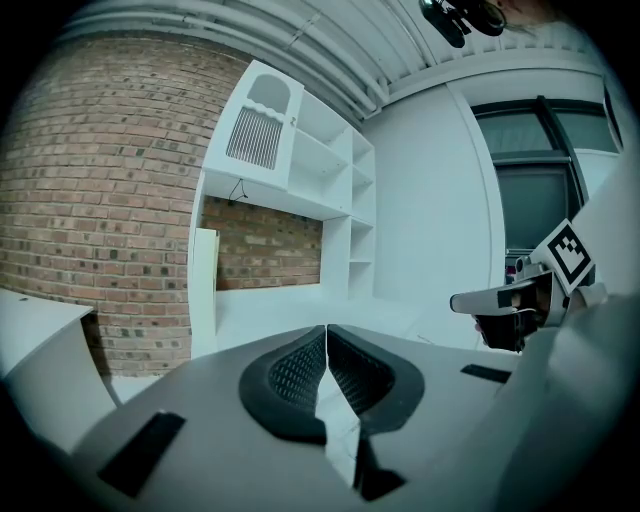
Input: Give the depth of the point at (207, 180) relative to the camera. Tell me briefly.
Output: Looks like 409 millimetres.
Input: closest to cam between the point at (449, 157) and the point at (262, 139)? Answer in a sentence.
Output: The point at (262, 139) is closest.
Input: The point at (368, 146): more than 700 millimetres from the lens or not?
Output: yes
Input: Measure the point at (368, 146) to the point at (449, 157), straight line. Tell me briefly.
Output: 640 millimetres or so.
